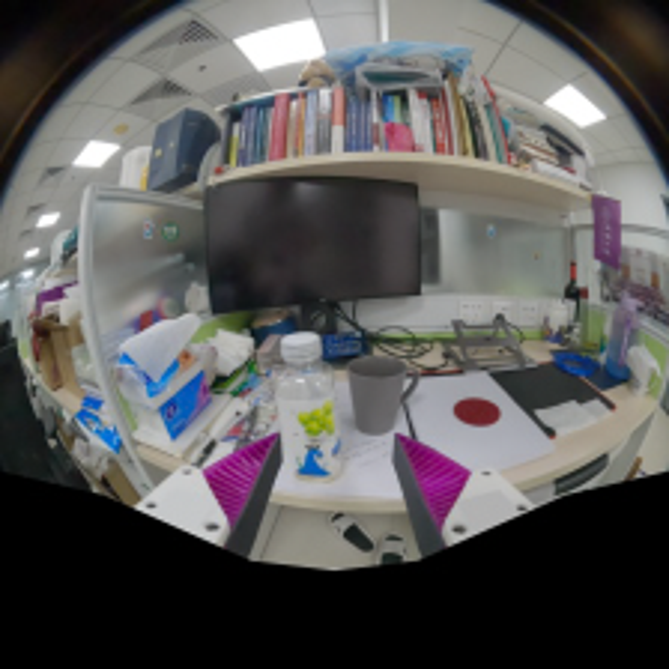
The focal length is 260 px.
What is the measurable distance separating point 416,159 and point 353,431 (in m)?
0.53

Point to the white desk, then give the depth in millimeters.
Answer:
[353,473], 300 millimeters

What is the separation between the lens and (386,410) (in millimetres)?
356

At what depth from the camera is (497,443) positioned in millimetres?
299

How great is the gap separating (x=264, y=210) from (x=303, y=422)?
0.48m

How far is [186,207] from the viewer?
0.52 metres

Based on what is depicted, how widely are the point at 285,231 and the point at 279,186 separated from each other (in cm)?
11.3

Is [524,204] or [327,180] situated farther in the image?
[524,204]

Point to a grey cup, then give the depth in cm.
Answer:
(377, 392), 34.4 cm

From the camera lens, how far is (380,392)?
1.126 feet

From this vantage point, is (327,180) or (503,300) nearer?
(327,180)

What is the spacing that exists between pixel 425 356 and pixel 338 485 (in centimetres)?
43.7

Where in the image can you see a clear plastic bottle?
[303,398]

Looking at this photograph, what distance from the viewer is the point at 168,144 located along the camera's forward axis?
41.1cm

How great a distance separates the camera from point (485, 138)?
414mm

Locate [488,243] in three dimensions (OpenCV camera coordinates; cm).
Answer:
(45.8, -27.0, 65.6)

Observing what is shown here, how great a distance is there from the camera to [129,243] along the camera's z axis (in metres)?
0.38

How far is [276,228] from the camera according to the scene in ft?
1.82

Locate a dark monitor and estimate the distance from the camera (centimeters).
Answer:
(312,240), 58.0 centimeters

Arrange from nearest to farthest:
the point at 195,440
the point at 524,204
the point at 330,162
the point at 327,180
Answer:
the point at 195,440
the point at 330,162
the point at 327,180
the point at 524,204

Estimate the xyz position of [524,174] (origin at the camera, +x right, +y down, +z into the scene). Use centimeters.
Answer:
(44.5, -37.5, 39.6)
